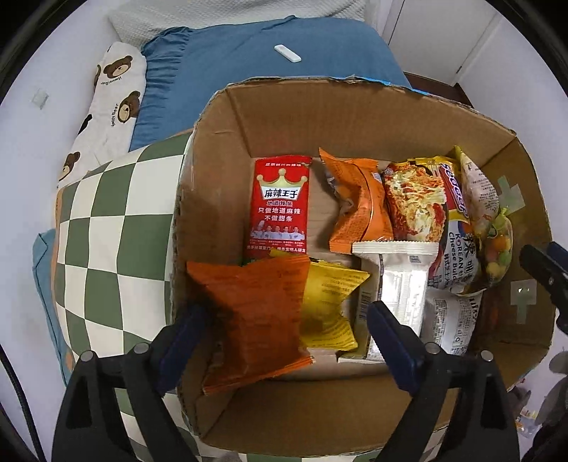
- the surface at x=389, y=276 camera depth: 15.2 centimeters
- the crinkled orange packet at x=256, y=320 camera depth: 11.0 centimeters
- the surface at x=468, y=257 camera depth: 15.9 centimeters
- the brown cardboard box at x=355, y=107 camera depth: 15.1 centimeters
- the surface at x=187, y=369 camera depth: 9.5 centimeters
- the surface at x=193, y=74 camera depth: 66.8 centimeters
